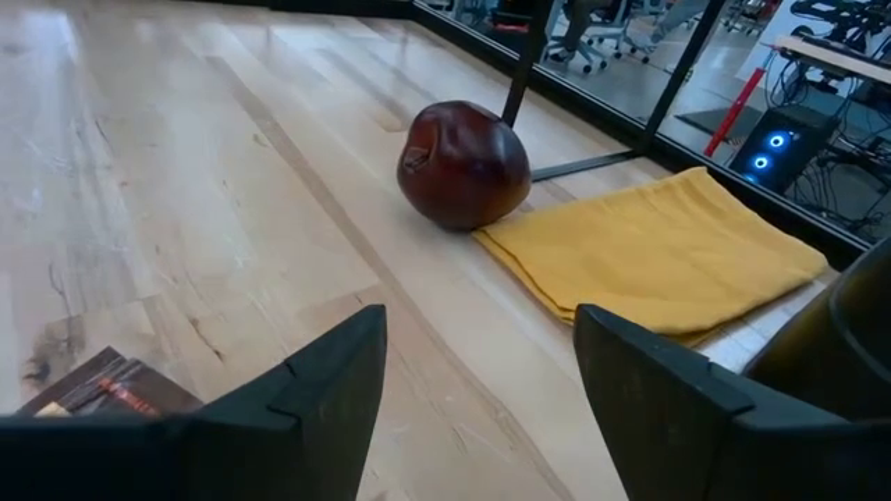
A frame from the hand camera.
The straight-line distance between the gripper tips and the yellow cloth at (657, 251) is 21.4 centimetres.
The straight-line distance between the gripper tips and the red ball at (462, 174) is 13.6 centimetres.
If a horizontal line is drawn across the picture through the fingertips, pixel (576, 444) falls below it.
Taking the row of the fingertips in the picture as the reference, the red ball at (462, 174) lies above it.
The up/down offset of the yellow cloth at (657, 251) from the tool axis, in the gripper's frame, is 4.6 centimetres down.
